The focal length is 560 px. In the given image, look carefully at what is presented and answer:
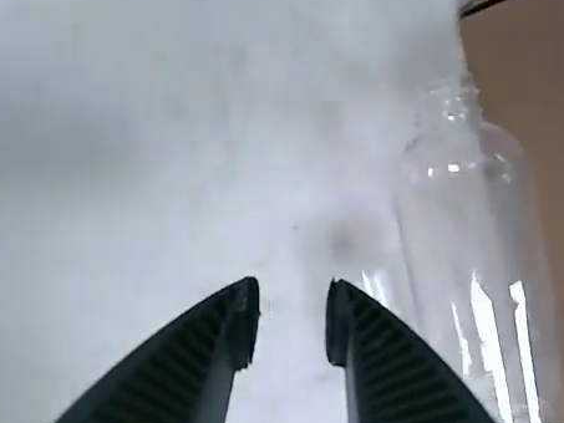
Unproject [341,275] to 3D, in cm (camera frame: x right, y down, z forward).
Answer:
(2.0, 2.2, 19.1)

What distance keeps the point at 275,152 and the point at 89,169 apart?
0.188ft

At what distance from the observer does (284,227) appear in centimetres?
18.5

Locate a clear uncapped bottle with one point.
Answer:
(476,265)

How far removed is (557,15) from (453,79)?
0.167 feet

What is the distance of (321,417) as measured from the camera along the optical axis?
0.191m

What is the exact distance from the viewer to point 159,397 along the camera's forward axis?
0.097 meters

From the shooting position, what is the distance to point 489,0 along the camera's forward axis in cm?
18.3

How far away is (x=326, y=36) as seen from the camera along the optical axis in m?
0.188

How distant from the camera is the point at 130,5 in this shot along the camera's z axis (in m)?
0.171

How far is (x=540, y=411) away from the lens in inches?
8.19

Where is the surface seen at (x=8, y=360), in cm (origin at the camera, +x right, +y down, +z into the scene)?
(-8.1, 4.4, 16.7)

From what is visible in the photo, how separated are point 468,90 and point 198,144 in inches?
3.80

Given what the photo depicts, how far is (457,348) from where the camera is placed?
0.204 m

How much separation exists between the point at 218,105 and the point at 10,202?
0.067m
